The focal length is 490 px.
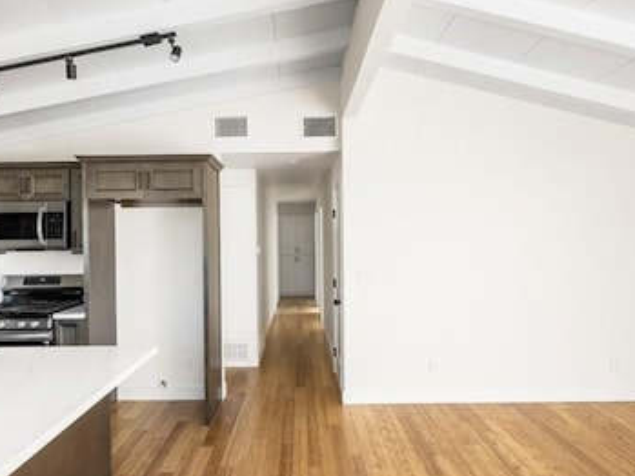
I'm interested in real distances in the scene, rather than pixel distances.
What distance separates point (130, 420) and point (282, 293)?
8.30 metres

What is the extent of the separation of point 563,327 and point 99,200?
4.21 meters

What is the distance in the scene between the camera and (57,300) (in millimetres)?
4515

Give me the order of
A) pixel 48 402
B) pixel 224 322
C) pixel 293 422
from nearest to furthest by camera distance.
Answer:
pixel 48 402 → pixel 293 422 → pixel 224 322

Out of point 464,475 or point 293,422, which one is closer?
point 464,475

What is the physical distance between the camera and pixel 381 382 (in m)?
4.44

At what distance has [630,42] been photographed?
3063mm

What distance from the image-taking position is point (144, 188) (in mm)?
3919

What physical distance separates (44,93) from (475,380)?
4.36 m

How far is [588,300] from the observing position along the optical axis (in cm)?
454

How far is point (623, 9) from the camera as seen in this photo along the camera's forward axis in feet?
9.57

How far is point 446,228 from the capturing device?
4495mm

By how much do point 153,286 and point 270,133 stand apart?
1.80 meters

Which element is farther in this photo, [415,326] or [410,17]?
[415,326]

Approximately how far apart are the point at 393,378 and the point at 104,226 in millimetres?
2914

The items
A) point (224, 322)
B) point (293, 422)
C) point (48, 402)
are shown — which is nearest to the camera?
point (48, 402)

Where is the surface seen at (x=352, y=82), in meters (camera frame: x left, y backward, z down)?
(-0.24, -3.59, -1.13)

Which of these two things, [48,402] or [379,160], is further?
[379,160]

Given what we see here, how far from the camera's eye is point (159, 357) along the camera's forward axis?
14.7 feet

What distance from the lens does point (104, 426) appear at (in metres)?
2.52

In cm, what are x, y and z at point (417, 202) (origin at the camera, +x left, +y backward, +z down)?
(-89, -449, -32)

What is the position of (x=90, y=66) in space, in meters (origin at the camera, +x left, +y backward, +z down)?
(1.67, -3.53, -1.26)

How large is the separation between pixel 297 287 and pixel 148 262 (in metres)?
7.87
